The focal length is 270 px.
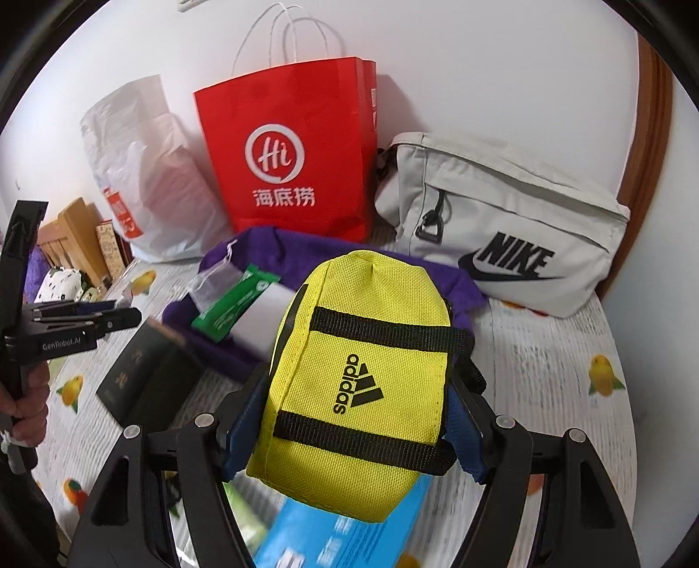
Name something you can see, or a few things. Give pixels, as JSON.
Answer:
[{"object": "blue tissue pack", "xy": [345, 533]}]

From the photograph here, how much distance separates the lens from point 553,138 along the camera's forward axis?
0.291 m

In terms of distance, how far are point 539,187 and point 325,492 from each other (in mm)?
331

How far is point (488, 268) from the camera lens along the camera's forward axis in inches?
11.35

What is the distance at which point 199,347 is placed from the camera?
0.247 m

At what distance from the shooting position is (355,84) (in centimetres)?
22.7

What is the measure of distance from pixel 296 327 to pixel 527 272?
11.23 inches

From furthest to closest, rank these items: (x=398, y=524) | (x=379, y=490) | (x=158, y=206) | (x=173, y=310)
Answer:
(x=158, y=206) → (x=173, y=310) → (x=398, y=524) → (x=379, y=490)

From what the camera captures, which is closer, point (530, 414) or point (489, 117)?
point (530, 414)

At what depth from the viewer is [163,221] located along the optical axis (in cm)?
32.3

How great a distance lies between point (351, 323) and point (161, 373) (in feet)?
0.720

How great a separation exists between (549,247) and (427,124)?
25.3cm

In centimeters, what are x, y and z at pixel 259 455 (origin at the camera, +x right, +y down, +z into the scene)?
(-3.4, 5.7, 8.0)

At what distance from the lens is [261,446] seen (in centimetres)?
8.1

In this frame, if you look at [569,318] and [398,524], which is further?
[569,318]

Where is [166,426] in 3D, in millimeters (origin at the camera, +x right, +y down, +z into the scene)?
(-203, 139, 212)

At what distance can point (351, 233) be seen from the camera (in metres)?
0.375

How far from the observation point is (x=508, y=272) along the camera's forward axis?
282mm
